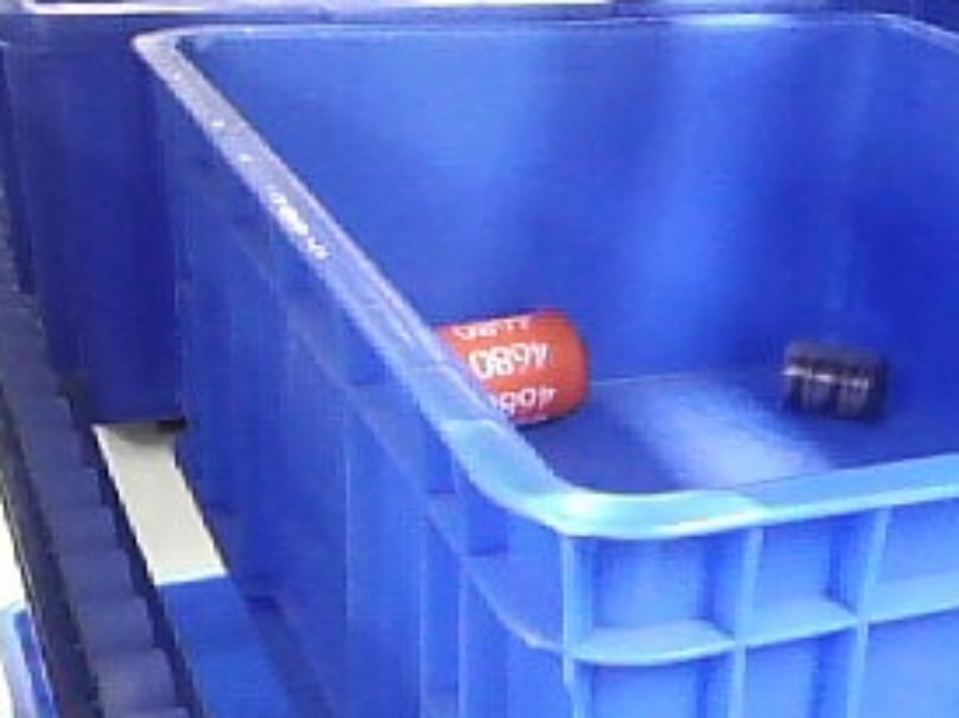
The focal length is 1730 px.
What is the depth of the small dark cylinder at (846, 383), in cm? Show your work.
Physical span ≈ 4.5 cm
Edge pixels: (783, 377), (888, 387)
Span in the image = √((888 - 783)² + (387 - 377)²) = 105 px
Distance from the camera = focal length · physical span / span in the image = 1730 · 4.5 / 105 = 74.1 cm
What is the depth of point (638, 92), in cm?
72.3
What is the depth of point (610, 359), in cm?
76.6
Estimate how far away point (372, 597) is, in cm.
42.7
